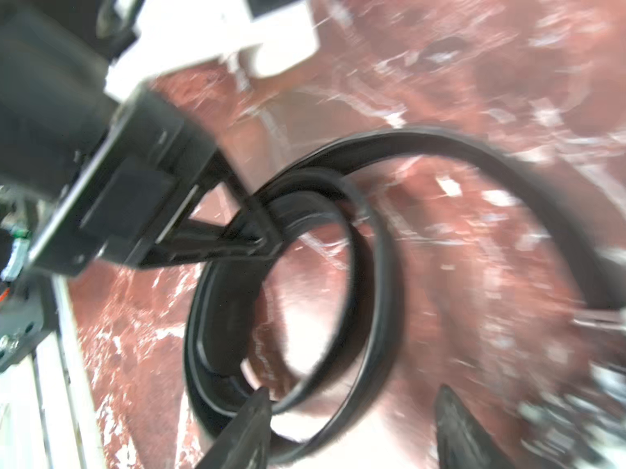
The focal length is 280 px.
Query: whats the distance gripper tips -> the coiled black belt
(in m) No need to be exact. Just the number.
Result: 0.11
